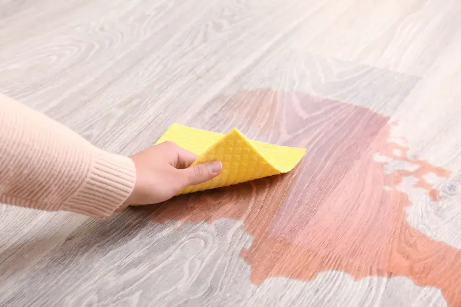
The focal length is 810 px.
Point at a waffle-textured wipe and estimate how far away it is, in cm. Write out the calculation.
Location: (233, 155)
Edge pixels: (157, 142), (295, 165)
Apparent size = √((295 − 157)² + (165 − 142)²) = 140 px
True size ≈ 17.4 cm
Distance = focal length × true size / apparent size = 810 × 17.4 / 140 = 100.7 cm
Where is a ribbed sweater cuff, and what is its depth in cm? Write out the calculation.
Location: (104, 186)
Edge pixels: (79, 212), (129, 158)
Apparent size = √((129 − 79)² + (212 − 158)²) = 74 px
True size ≈ 8.3 cm
Distance = focal length × true size / apparent size = 810 × 8.3 / 74 = 90.9 cm
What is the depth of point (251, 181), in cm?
103.1
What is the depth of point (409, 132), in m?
1.12
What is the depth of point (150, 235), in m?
0.95
